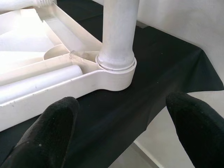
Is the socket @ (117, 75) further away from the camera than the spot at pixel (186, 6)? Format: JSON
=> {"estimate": false}
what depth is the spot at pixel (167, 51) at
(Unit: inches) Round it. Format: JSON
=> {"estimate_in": 12}
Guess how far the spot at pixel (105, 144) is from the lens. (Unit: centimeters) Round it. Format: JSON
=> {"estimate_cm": 18}
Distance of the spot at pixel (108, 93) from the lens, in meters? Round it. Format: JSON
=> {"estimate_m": 0.21}
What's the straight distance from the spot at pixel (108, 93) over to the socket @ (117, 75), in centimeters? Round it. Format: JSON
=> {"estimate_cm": 4}
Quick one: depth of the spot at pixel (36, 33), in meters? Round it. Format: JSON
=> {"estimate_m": 0.31}
